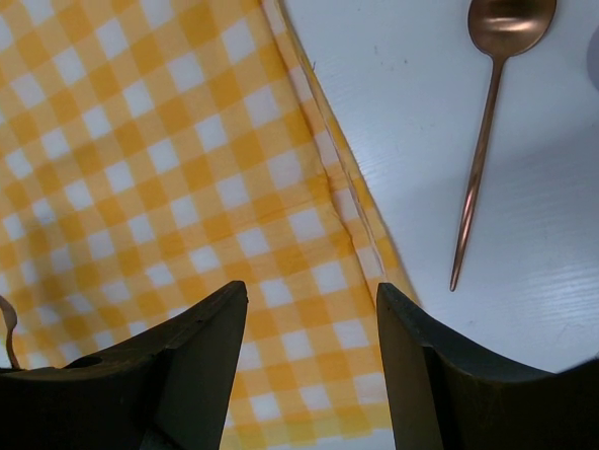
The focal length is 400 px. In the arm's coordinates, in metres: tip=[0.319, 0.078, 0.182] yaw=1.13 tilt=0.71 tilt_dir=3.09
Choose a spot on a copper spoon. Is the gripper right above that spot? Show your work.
Copper spoon: at (506, 27)
Going straight down, the gripper lands at: (387, 219)
Gap right in the picture: about 0.071 m
Gap up in the picture: about 0.128 m
Picture right, in the arm's axes = (cos(yaw), sin(yaw)) = (cos(1.13), sin(1.13)) = (0.427, 0.904)
Picture up, in the arm's axes = (-sin(yaw), cos(yaw)) = (-0.904, 0.427)
Move = gap right * picture right + gap up * picture up = 0.071 * (0.427, 0.904) + 0.128 * (-0.904, 0.427) = (-0.085, 0.119) m
New position = tip + move = (0.319, 0.078) + (-0.085, 0.119) = (0.234, 0.197) m
Distance to move = sqrt((-0.085)^2 + 0.119^2) = 0.146 m
Lined up (within 0.02 m)? 0.146 >= 0.02, so no
